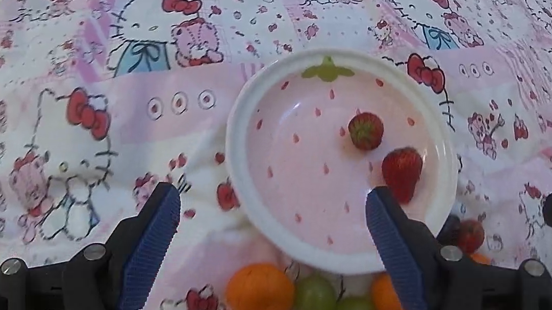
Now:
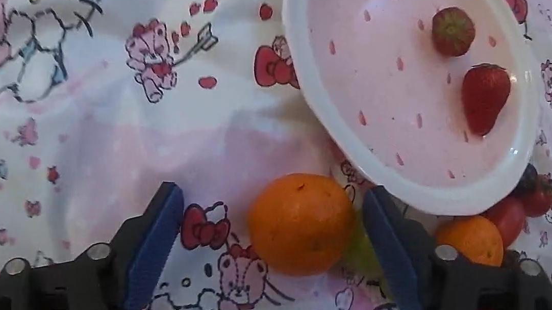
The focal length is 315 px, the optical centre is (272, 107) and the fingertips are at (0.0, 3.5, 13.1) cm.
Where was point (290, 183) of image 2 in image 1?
[244, 271]
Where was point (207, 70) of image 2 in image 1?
[188, 205]
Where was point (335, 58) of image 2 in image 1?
[273, 179]
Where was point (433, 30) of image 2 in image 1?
[350, 134]
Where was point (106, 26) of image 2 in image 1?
[117, 182]
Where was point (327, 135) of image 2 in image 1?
[268, 239]
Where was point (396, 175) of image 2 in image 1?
[327, 253]
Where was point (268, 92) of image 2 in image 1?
[229, 214]
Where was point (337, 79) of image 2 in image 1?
[275, 195]
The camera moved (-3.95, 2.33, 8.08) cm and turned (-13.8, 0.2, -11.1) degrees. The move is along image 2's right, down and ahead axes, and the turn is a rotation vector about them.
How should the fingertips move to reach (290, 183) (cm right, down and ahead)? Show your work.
Match in image 1: (244, 271)
Lens distortion: too large to triangulate
Depth by eye ≈ 11.5 cm
Right of the camera = (x − centre x) × depth ÷ focal length = (290 − 272) × 11.5 ÷ 315 = 0.7 cm
Down from the camera = (y − centre y) × depth ÷ focal length = (183 − 107) × 11.5 ÷ 315 = 2.8 cm
Offset = (right, down, depth) − fingertips = (0.7, 2.8, 11.5) − (0.0, 3.5, 13.1) = (0.7, -0.7, -1.6) cm
Would the fingertips close on that exact spot? maybe
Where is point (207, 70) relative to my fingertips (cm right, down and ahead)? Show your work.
Match in image 1: (188, 205)
Lens distortion: too large to triangulate
Depth by eye ≈ 14.8 cm
Right of the camera = (x − centre x) × depth ÷ focal length = (207 − 272) × 14.8 ÷ 315 = -3.1 cm
Down from the camera = (y − centre y) × depth ÷ focal length = (70 − 107) × 14.8 ÷ 315 = -1.7 cm
Offset = (right, down, depth) − fingertips = (-3.1, -1.7, 14.8) − (0.0, 3.5, 13.1) = (-3.1, -5.2, 1.7) cm
Would the fingertips close on that exact spot? no
